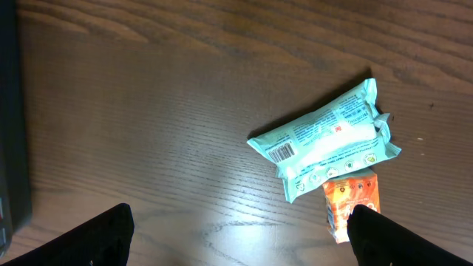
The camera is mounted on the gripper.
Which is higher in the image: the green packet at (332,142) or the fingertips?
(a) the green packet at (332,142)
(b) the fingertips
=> a
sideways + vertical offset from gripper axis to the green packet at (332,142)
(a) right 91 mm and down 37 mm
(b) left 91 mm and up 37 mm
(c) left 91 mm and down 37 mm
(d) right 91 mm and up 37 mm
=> a
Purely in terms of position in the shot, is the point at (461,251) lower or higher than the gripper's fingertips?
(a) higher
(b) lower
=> b
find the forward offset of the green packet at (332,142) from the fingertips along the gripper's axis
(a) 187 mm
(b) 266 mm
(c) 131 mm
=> c
